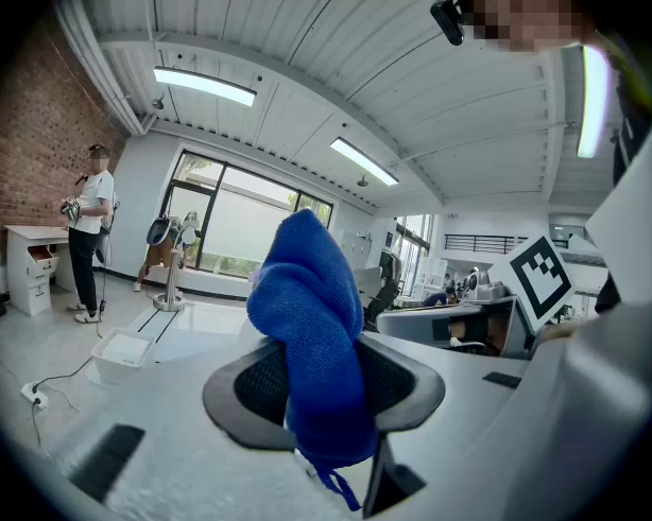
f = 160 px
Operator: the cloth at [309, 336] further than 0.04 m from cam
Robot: Yep
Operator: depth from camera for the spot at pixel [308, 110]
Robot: 1.60 m
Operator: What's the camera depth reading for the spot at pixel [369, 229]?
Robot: 4.33 m
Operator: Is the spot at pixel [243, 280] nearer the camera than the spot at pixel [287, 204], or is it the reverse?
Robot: The spot at pixel [243, 280]
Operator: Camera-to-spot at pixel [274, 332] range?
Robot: 0.09 m
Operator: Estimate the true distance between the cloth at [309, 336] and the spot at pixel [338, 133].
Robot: 2.62 m
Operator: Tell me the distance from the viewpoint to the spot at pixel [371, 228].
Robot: 4.37 m
